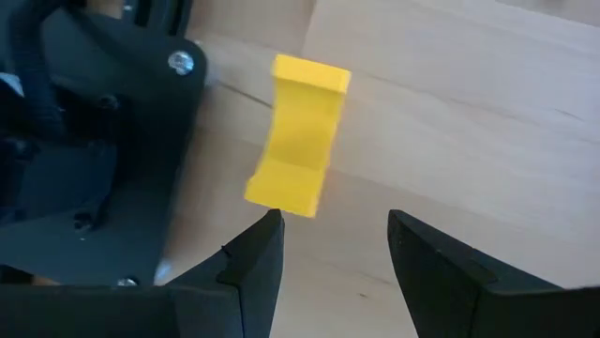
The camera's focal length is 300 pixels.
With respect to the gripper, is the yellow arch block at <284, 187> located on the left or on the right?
Left.
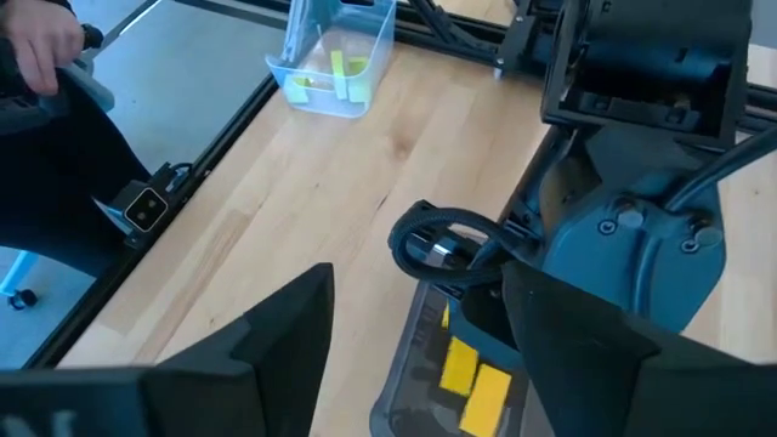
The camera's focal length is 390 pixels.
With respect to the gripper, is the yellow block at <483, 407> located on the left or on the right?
Right.
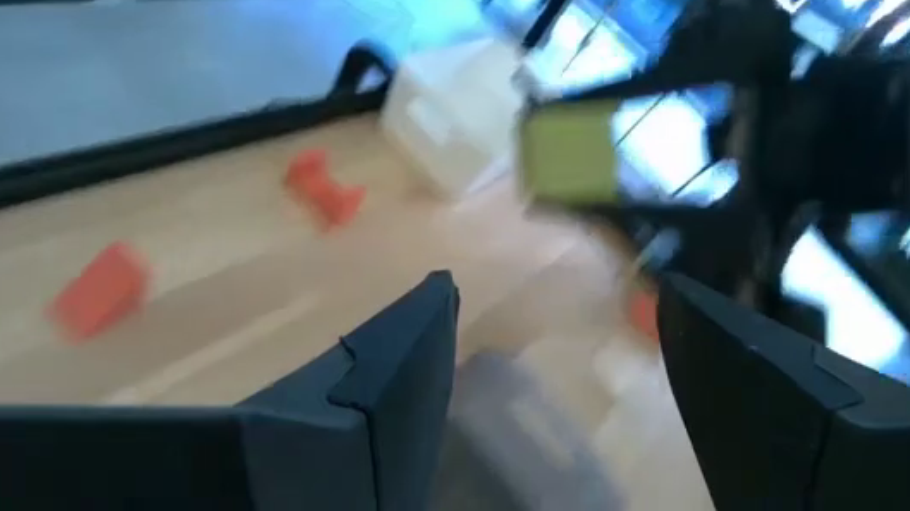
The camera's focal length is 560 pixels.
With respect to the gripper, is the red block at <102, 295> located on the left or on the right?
Left.
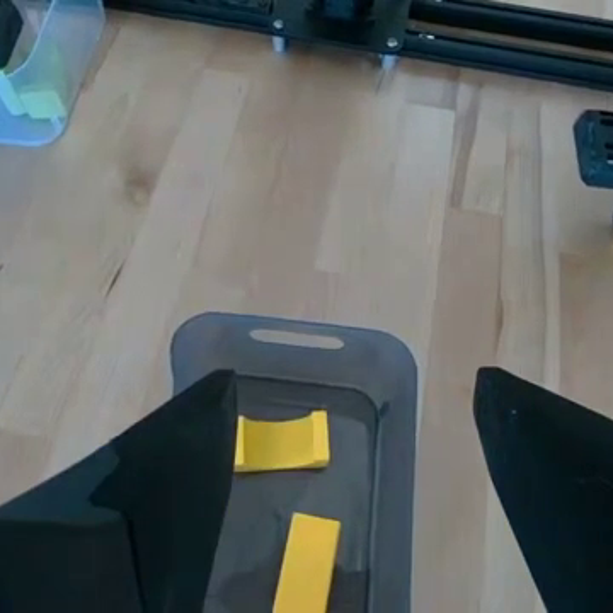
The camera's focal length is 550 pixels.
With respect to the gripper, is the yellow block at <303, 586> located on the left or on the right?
Left.
